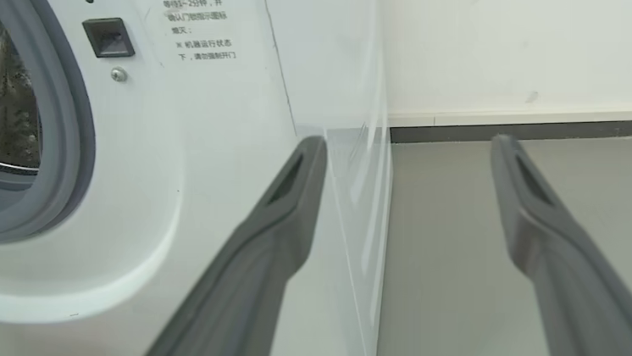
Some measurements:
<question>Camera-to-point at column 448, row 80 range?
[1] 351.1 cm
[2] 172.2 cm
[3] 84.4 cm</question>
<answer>[3] 84.4 cm</answer>
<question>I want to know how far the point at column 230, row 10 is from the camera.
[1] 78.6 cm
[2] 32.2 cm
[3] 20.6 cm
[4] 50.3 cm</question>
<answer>[3] 20.6 cm</answer>
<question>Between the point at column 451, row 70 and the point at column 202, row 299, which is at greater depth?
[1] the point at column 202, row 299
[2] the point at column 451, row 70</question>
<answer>[2] the point at column 451, row 70</answer>
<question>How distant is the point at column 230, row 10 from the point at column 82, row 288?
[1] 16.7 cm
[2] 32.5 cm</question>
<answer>[2] 32.5 cm</answer>
